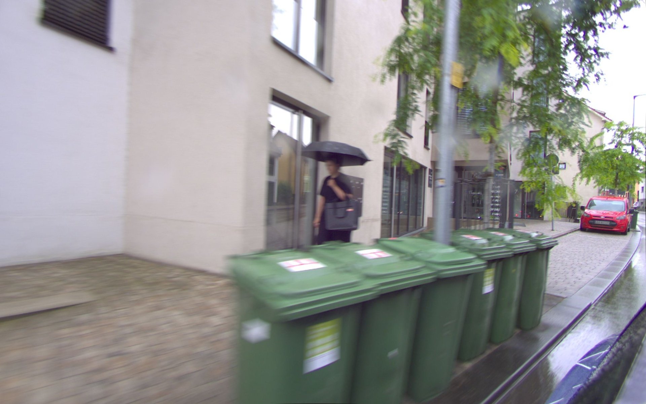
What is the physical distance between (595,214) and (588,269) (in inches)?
462

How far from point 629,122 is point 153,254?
2520 centimetres

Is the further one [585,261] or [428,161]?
[428,161]

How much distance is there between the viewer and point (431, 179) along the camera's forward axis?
1492 centimetres

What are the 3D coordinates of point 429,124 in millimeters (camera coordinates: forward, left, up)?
(5517, -1823, 1173)

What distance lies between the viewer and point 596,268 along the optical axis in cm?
752

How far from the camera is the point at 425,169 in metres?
14.4

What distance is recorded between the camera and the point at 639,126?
19.4m

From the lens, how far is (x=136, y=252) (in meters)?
5.92

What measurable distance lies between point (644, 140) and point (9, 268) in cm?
2797

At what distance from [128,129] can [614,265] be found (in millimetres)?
10984

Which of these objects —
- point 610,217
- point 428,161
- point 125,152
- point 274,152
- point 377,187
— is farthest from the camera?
point 610,217

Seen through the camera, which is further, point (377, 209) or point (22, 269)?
point (377, 209)

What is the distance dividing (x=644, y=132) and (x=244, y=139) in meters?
24.4

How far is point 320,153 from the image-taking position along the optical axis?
492cm

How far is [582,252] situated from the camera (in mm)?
9677

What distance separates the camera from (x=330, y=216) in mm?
4539

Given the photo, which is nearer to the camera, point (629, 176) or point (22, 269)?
point (22, 269)

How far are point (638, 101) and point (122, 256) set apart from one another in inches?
1139

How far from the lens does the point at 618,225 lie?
614 inches

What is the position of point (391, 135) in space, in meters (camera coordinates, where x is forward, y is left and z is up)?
(5.11, -1.12, 0.92)

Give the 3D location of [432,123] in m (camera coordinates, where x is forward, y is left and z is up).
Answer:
(5.55, -1.89, 1.20)

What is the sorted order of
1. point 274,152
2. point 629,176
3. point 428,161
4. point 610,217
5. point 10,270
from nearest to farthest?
point 10,270 < point 274,152 < point 428,161 < point 610,217 < point 629,176
